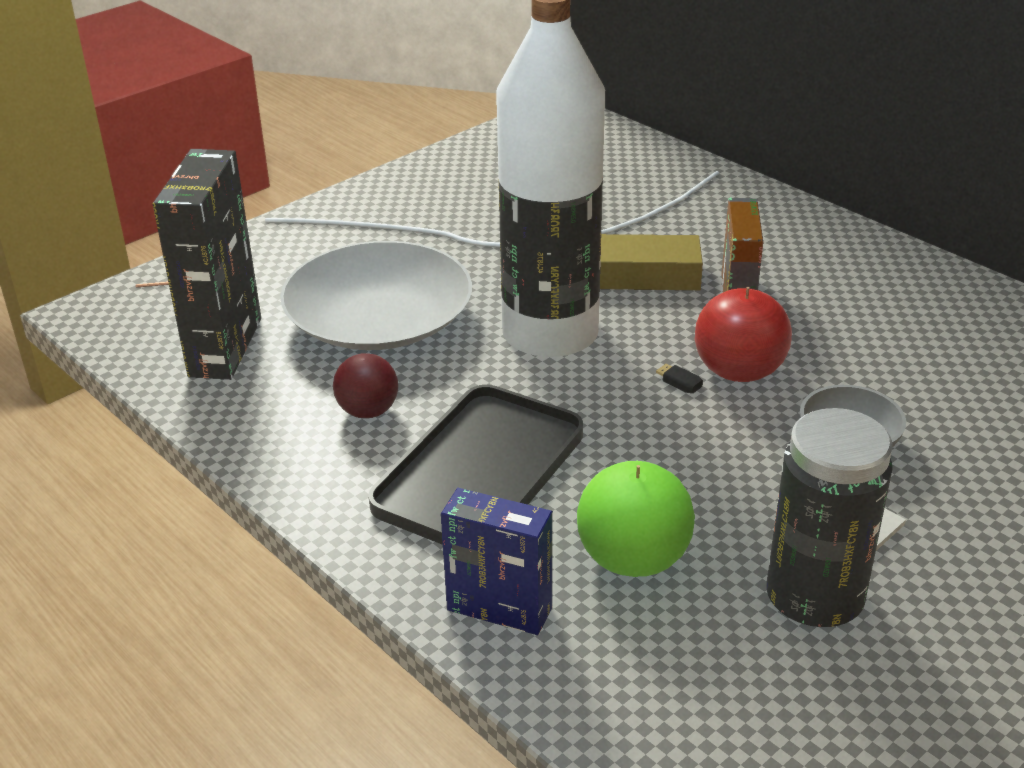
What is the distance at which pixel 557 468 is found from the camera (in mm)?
1041

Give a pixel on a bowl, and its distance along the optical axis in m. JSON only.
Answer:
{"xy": [376, 294], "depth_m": 1.246}

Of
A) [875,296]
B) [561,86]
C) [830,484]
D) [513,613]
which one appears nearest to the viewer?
[830,484]

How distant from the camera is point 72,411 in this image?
2623 mm

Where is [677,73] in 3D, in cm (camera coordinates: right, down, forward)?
(18.5, -34.7, 146.7)

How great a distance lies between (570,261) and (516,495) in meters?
0.22

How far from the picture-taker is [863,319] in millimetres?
1206

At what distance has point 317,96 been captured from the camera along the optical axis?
150.26 inches

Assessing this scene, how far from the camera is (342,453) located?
1062mm

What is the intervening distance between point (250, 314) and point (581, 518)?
1.374 ft

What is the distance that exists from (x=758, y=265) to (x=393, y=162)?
1.591 feet

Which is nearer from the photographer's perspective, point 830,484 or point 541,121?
point 830,484

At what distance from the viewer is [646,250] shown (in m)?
1.25

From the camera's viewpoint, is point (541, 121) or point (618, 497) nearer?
point (618, 497)

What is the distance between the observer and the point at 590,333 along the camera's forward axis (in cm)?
117.2

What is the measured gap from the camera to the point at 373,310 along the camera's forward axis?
1.22m

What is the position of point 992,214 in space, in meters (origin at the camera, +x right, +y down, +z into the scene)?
(0.455, -0.161, 1.245)

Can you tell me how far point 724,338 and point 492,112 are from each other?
107.55 inches
